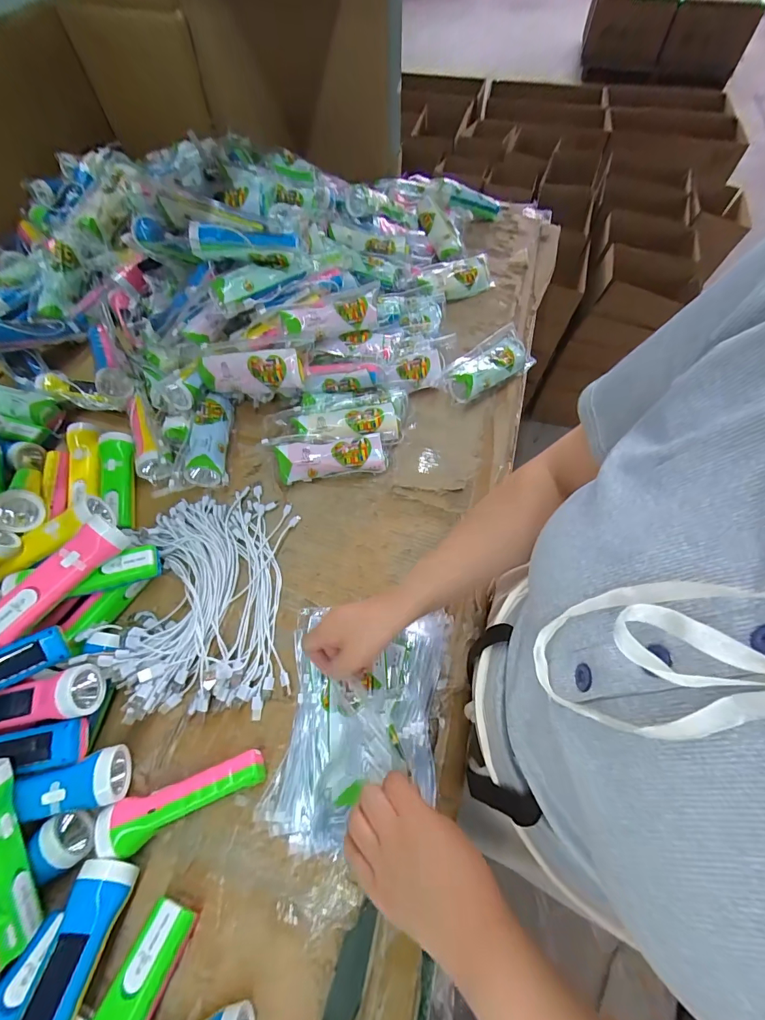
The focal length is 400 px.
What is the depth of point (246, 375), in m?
0.61
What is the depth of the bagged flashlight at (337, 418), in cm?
65.8
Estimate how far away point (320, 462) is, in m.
0.61
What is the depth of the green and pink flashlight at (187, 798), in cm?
42.6
